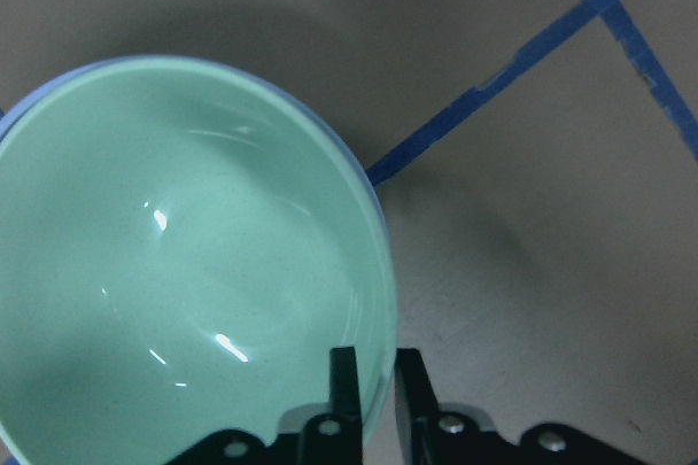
Operator: Please estimate the fingertips' distance from the green bowl at (176, 243). Spell it out.
Robot: twelve centimetres
